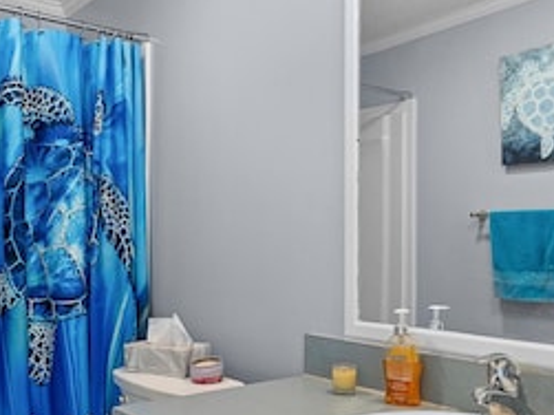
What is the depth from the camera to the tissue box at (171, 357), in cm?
197.7
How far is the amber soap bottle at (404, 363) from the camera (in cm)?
134.1
